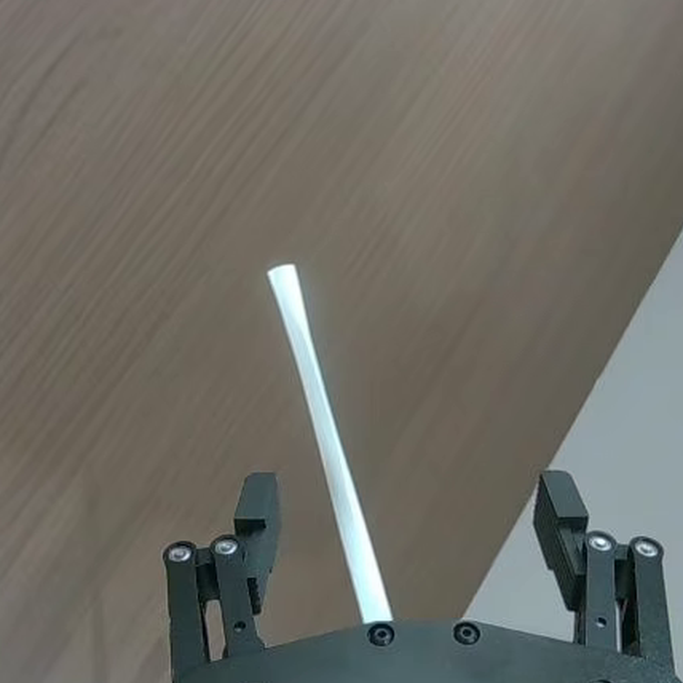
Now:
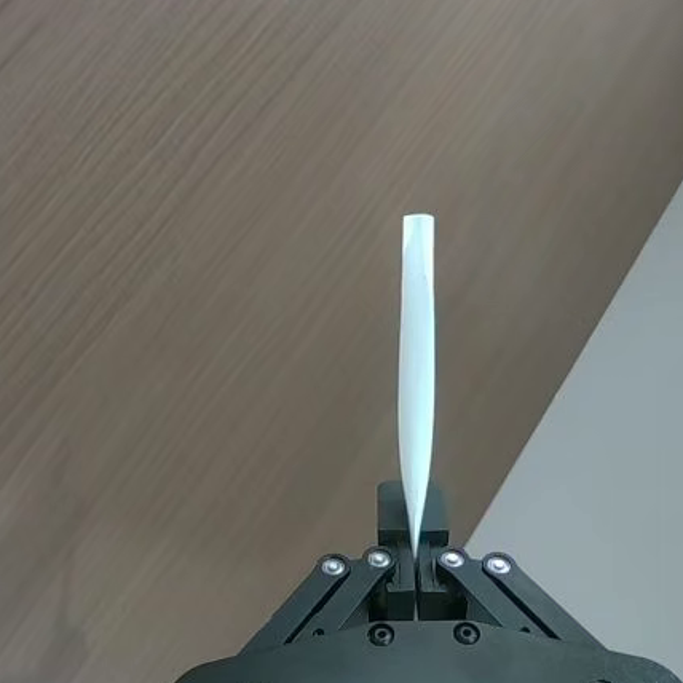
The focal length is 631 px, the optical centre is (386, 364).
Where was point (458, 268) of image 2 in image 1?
[482, 268]
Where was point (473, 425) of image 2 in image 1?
[507, 418]
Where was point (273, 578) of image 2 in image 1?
[317, 568]
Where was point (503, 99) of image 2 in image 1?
[517, 103]
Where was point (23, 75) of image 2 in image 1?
[67, 130]
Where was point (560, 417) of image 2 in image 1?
[597, 407]
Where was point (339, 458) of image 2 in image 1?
[374, 454]
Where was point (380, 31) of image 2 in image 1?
[390, 52]
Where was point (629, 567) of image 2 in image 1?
[668, 554]
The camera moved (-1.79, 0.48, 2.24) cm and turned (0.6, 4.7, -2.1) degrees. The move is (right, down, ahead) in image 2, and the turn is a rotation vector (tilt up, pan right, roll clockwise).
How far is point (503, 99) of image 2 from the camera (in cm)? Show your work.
Match in image 1: (517, 103)
Lens distortion: small
Without the rotation = (517, 103) rotated by (-0.6, -4.7, 2.1) degrees = (473, 118)
Parallax in x = 473 - 503 = -30 px
Pixels from centre = 473 - 386 = 87 px
Depth = (focal length * move right - pixels from centre * move ahead) / parallax = (631 * (-1.79) - 87 * 2.24) / (-30) = (-1129.49 - 194.88) / (-30) = -1324.37 / (-30) = 44.1 cm
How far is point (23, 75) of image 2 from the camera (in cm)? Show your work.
Match in image 1: (67, 130)
Lens distortion: small
Without the rotation = (67, 130) rotated by (-0.6, -4.7, 2.1) degrees = (10, 114)
Parallax in y = 114 - 75 = 39 px
Pixels from centre = 114 - 364 = -250 px
Depth = (focal length * move down - pixels from centre * move ahead) / parallax = (631 * 0.48 - (-250) * 2.24) / 39 = (302.88 - (-560)) / 39 = 862.88 / 39 = 22.1 cm
